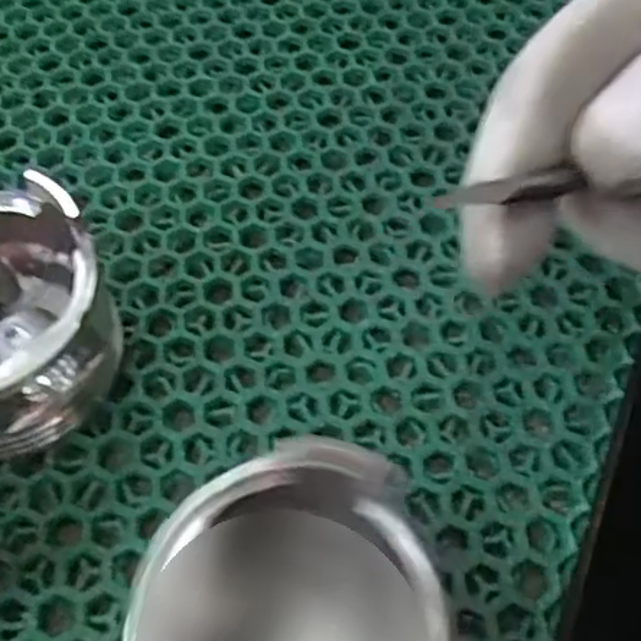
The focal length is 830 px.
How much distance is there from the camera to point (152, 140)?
0.972 ft

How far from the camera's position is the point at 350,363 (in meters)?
0.254

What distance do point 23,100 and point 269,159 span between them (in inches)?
3.94

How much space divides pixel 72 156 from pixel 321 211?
0.306 ft

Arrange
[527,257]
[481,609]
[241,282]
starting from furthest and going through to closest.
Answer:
1. [241,282]
2. [481,609]
3. [527,257]

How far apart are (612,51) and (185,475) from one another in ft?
0.511

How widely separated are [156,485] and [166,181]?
10.8 centimetres

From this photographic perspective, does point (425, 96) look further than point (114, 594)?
Yes

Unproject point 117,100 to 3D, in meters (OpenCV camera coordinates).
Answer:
(-0.077, -0.083, 0.306)

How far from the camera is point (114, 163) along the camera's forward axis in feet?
0.959

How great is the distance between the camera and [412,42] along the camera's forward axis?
12.68 inches

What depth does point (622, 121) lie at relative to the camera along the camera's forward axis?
0.169 metres

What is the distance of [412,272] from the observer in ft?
0.884

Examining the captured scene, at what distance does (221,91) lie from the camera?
308 millimetres

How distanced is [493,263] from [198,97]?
174 millimetres

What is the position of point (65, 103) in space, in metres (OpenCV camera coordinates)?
(-0.097, -0.082, 0.307)

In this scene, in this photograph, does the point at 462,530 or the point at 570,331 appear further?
the point at 570,331

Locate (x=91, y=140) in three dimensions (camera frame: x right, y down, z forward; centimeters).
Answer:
(-8.4, -6.6, 29.7)

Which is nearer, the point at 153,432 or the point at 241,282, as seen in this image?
the point at 153,432

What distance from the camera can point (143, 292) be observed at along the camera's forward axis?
268 millimetres

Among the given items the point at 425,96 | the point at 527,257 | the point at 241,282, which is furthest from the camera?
the point at 425,96

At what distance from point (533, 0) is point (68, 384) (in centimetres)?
24.1

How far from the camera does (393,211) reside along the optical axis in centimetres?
28.2
